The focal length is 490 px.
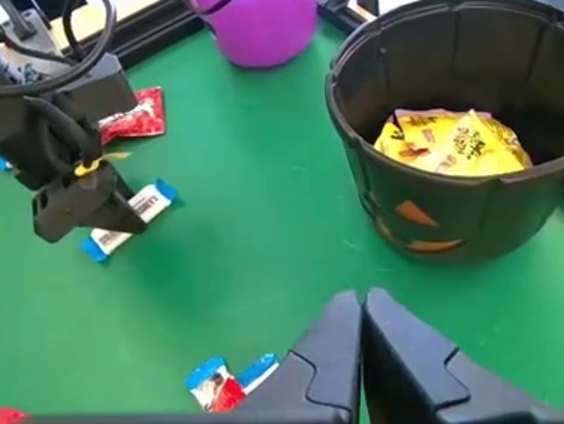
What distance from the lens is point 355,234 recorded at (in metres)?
0.405

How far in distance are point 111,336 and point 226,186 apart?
0.164m

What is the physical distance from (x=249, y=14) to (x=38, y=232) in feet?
0.893

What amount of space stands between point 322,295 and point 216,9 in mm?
270

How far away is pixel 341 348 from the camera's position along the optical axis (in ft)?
0.244

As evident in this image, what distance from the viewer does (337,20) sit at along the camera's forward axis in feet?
1.835

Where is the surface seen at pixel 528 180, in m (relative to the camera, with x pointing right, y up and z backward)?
(0.130, 0.017, -0.246)

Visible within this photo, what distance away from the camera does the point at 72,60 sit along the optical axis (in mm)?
609

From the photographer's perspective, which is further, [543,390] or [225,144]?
[225,144]

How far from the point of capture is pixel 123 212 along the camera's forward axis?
16.01 inches

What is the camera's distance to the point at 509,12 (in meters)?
0.334

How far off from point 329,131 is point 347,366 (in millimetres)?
423

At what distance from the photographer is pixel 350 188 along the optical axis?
0.434 metres

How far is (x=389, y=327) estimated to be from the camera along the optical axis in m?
0.082

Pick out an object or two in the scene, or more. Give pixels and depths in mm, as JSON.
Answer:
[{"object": "yellow packets", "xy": [452, 144], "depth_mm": 334}]

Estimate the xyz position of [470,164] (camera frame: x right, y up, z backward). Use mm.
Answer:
(132, 33, -331)

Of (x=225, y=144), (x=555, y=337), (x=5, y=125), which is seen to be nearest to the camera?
(x=5, y=125)

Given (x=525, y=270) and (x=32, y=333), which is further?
(x=32, y=333)
